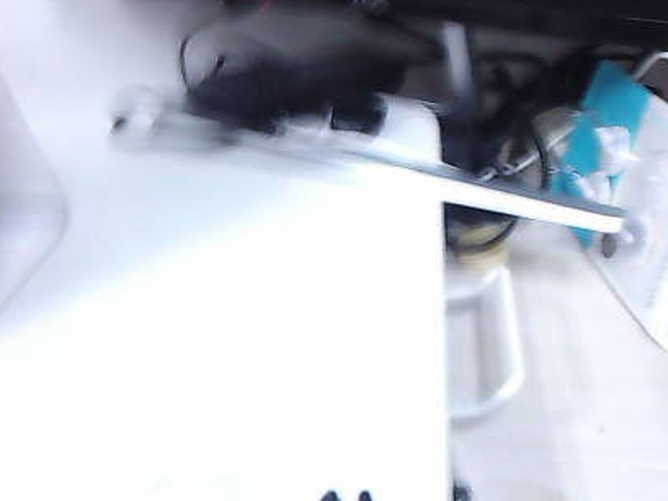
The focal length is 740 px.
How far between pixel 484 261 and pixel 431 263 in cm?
8.8

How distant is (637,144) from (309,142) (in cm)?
19.5

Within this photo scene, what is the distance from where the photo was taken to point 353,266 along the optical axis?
353 millimetres

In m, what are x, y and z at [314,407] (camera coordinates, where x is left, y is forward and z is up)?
(0.007, 0.278, -0.057)

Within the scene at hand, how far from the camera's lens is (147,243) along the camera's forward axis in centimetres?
38.9

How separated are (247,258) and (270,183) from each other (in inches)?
3.07

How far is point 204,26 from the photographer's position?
0.596 metres

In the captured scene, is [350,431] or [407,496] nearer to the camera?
[407,496]

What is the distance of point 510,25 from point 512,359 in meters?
0.184

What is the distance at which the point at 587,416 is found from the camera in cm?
32.7

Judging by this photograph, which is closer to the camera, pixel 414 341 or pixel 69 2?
pixel 414 341

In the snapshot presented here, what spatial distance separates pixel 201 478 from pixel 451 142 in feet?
0.991

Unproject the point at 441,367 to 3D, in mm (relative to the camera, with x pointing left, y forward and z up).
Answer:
(-42, 288, -46)

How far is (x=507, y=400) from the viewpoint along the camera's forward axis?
0.340 m

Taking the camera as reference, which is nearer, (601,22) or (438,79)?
(601,22)

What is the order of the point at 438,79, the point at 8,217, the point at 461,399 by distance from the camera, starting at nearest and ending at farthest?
the point at 461,399
the point at 8,217
the point at 438,79

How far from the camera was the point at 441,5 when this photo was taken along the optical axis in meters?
0.406

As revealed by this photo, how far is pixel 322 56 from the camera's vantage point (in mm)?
552

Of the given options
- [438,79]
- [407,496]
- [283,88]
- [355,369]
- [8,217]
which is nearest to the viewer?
[407,496]

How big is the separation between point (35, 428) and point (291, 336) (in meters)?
0.097

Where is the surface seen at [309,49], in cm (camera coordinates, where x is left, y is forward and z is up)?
(2.0, 59.2, 16.1)

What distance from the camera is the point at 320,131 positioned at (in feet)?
1.567

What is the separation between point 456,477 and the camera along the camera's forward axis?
1.003 ft
